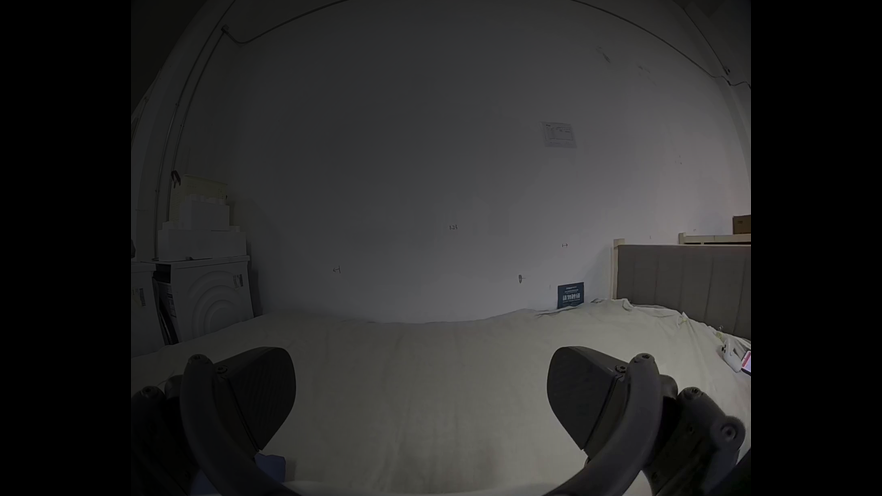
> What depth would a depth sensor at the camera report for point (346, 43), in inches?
44.0
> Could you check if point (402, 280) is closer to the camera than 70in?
yes
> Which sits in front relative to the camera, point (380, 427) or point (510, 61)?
point (380, 427)
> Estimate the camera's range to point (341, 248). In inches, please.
46.2
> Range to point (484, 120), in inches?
44.8
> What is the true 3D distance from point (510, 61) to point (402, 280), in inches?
59.7
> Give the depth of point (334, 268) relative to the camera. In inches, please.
46.3
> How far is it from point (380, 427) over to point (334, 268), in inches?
38.1
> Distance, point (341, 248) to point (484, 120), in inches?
42.1
